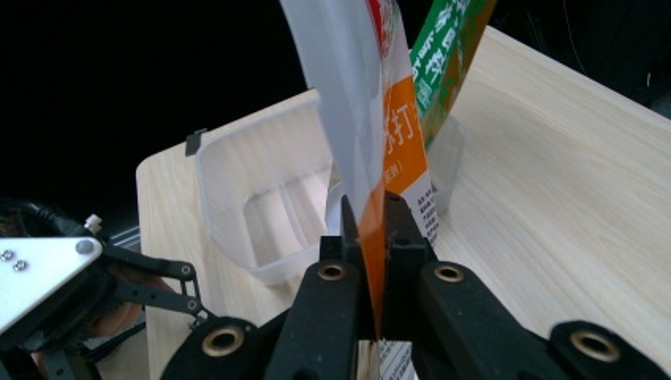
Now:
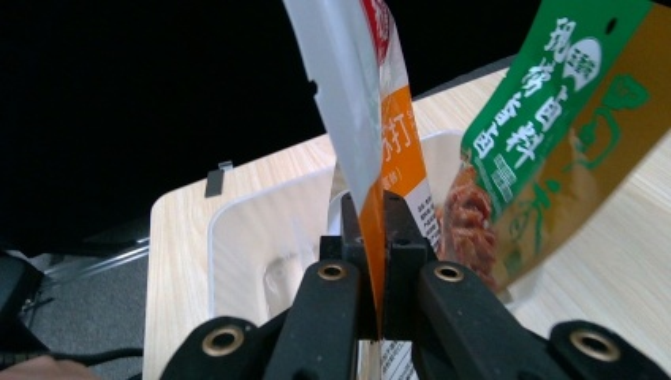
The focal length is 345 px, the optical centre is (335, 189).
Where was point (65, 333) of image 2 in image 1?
hidden
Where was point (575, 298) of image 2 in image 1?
[494, 198]
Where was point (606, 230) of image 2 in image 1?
[519, 150]
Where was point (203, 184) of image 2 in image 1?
[183, 146]
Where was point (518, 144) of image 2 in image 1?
[435, 68]
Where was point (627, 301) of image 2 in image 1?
[531, 196]
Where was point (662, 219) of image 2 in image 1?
[558, 138]
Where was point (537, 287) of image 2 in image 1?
[466, 194]
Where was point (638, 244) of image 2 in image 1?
[541, 157]
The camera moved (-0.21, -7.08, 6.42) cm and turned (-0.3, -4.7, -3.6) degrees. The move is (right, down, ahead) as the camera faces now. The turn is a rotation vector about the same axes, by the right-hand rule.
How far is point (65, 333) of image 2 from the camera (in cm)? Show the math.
In image 1: hidden, so can't triangulate
Depth by eye ≈ 105.3 cm
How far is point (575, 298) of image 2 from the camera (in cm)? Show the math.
In image 1: (494, 198)
Lens distortion: small
Corrected for the turn = (494, 198) rotated by (0.3, 4.7, 3.6) degrees = (529, 208)
Disparity in y = 208 - 298 = -90 px
Pixels from centre = 208 - 189 = 19 px
Depth = (focal length * move down - pixels from centre * move ahead) / disparity = (345 * (-7.08) - 19 * 6.42) / (-90) = (-2442.6 - 121.98) / (-90) = -2564.58 / (-90) = 28.5 cm
